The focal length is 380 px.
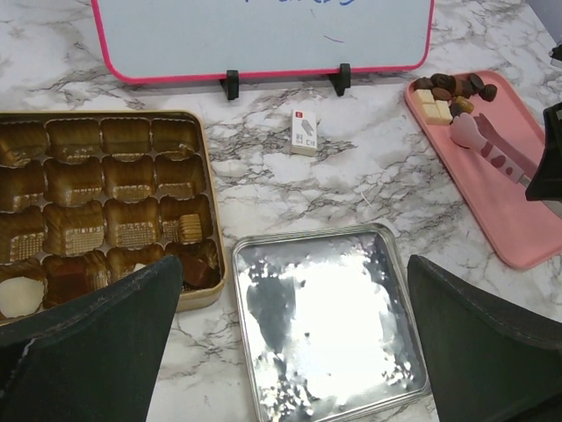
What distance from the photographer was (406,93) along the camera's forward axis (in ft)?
1.762

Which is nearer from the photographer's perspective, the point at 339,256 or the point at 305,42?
the point at 339,256

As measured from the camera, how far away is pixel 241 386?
13.22 inches

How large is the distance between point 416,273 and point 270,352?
0.824ft

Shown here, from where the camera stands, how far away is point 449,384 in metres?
0.102

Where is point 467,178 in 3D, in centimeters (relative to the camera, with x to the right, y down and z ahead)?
(25.7, -4.5, 50.3)

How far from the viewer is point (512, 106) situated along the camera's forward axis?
596mm

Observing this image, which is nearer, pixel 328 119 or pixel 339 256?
pixel 339 256

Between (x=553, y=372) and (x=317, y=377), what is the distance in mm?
320

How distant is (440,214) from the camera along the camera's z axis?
0.469 meters

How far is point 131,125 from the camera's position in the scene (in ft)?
1.213

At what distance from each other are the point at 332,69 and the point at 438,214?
0.232m

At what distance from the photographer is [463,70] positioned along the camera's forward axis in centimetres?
61.3

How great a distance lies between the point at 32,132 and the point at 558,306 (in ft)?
1.998

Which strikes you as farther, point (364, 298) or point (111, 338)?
point (364, 298)

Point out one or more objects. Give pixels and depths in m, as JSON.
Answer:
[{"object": "silver lid", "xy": [327, 326], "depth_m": 0.374}]

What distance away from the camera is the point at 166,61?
42.4cm

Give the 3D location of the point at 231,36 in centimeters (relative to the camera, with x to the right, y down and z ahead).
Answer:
(-5.5, -19.7, 43.6)
